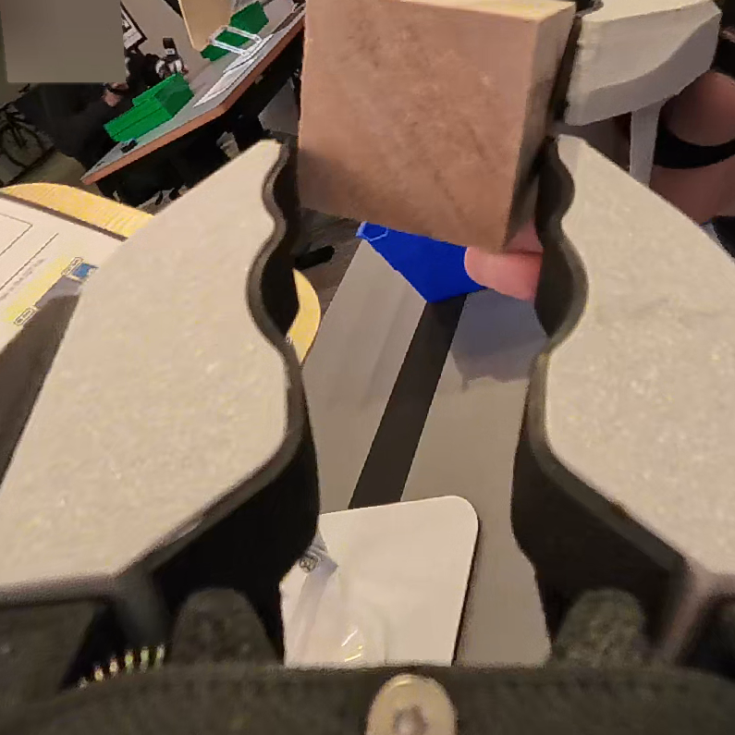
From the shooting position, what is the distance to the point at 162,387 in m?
0.082

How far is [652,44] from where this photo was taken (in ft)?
0.430

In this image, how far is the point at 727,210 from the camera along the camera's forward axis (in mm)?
275

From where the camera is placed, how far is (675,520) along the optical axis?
0.224 ft

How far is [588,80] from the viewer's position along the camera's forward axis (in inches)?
4.86

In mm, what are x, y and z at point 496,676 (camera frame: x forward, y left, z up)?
(57, -9, -20)

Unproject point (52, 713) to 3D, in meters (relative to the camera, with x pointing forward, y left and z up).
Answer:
(0.057, 0.020, -0.022)

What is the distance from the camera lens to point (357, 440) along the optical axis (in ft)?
2.076

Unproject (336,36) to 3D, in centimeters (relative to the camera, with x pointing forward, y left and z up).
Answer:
(11.3, 0.5, 5.4)

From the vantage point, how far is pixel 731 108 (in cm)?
18.1

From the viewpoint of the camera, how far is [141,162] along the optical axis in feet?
8.846

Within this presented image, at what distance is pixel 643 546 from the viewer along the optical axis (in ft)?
0.220
